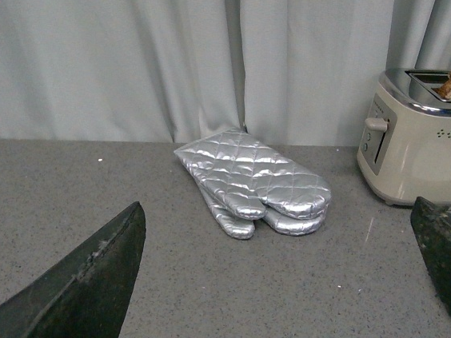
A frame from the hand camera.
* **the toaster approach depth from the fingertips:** 31.2 centimetres.
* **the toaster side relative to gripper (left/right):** Right.
